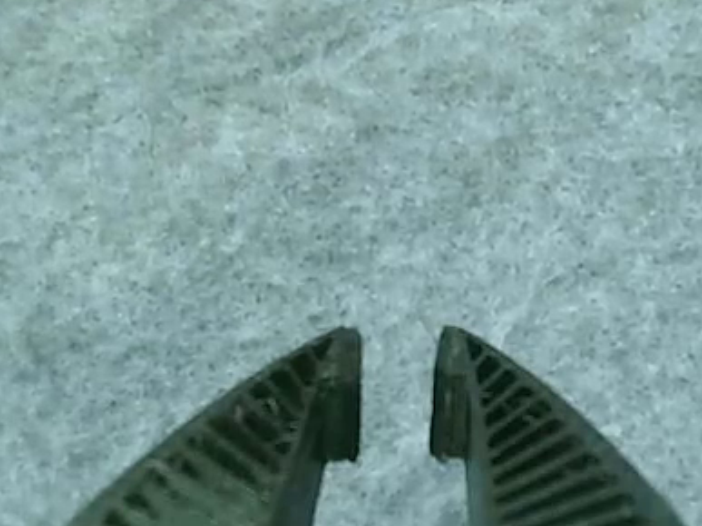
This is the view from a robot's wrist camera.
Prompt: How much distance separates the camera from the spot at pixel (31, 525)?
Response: 160 millimeters

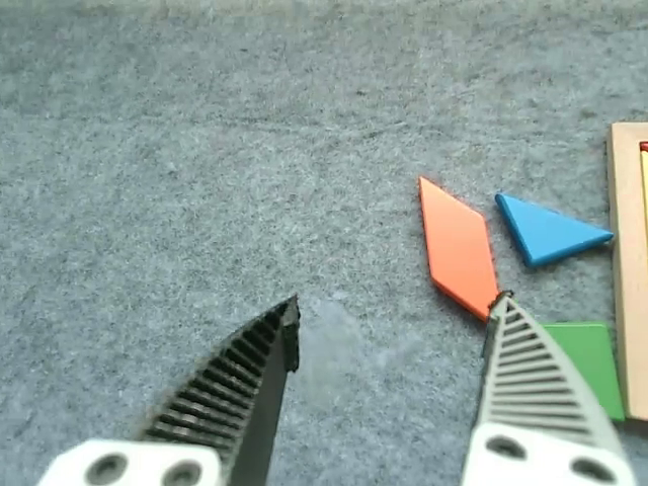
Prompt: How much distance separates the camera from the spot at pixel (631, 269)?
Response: 174 millimeters

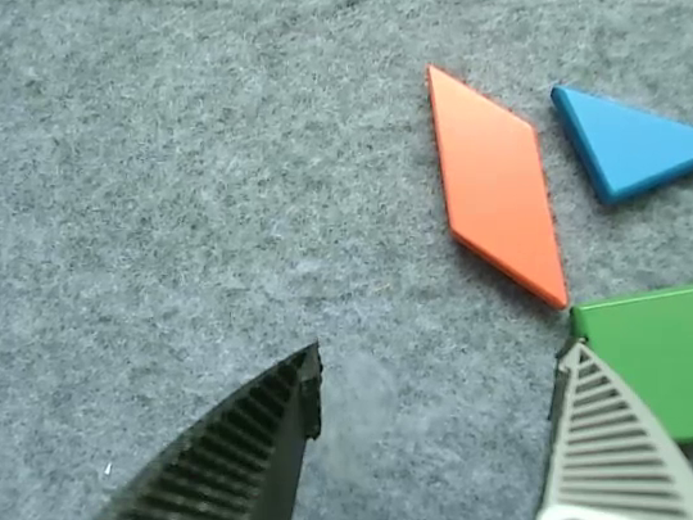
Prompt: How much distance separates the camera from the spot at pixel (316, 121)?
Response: 173 millimeters

